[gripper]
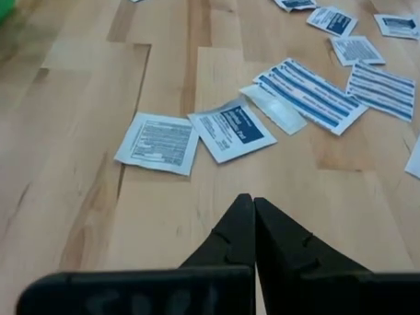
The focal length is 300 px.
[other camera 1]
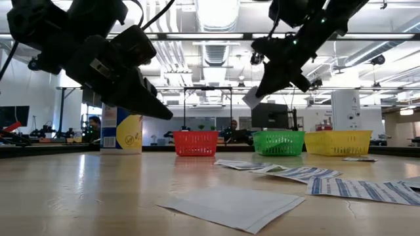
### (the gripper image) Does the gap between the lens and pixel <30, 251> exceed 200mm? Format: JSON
{"value": false}

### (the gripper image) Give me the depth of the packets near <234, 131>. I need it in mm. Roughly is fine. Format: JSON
{"value_mm": 223}

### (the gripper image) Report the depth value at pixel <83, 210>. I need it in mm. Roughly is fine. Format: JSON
{"value_mm": 180}

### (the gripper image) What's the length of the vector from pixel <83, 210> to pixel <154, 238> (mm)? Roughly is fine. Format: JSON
{"value_mm": 47}

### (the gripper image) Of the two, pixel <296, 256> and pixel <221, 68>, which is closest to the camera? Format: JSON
{"value": "pixel <296, 256>"}

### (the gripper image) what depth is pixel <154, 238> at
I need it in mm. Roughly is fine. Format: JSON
{"value_mm": 171}

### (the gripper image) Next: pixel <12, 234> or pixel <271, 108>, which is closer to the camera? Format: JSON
{"value": "pixel <12, 234>"}

